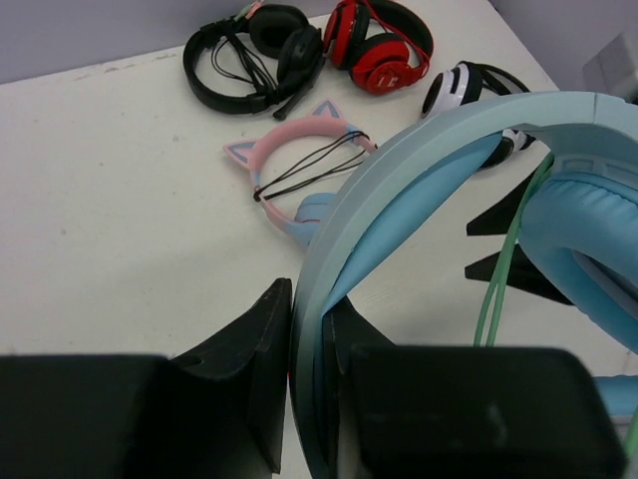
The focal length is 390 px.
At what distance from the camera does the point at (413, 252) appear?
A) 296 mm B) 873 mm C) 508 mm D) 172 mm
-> C
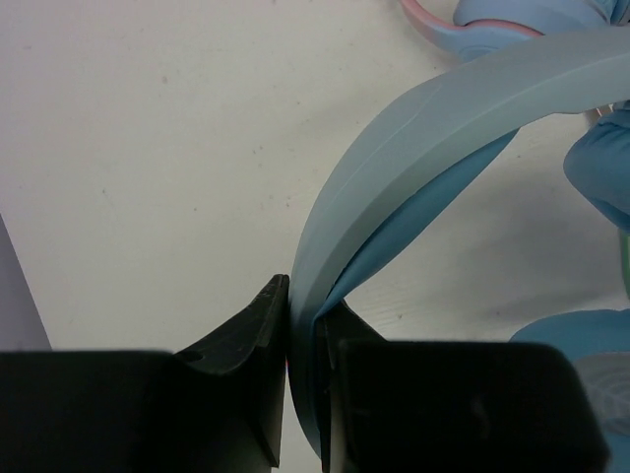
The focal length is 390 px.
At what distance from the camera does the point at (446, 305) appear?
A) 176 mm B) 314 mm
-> B
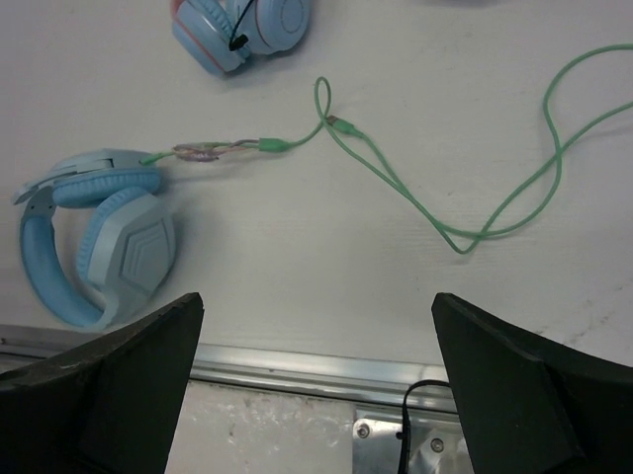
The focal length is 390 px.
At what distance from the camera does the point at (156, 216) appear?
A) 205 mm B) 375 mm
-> B
